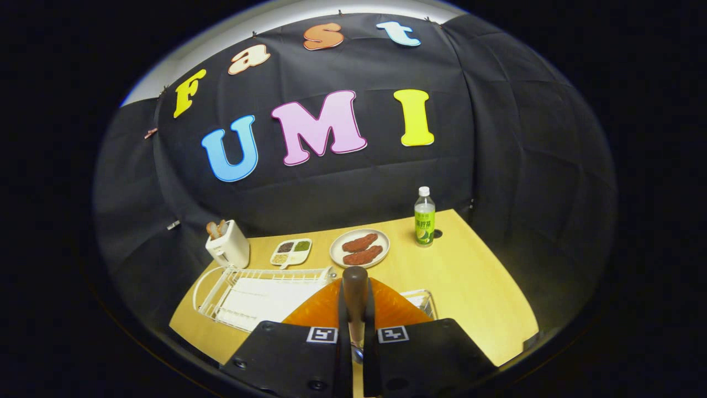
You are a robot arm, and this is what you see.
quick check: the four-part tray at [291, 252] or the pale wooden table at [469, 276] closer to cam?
The pale wooden table.

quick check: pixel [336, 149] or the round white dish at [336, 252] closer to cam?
The round white dish at [336, 252].

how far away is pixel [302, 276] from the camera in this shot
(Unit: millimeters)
503 mm.

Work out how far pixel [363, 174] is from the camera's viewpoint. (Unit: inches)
29.8 in.

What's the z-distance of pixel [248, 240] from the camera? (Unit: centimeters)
77.6 cm.

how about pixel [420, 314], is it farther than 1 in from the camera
Yes.

